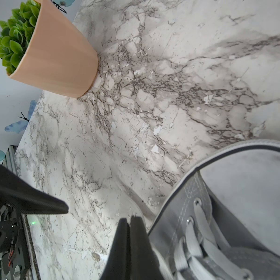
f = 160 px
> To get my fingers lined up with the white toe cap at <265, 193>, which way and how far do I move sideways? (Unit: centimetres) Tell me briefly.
8.6 cm right to line up with the white toe cap at <265, 193>.
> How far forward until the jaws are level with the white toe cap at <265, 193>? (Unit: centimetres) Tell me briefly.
It's 1.1 cm.
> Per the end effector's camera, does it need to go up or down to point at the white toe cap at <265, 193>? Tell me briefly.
It's up.
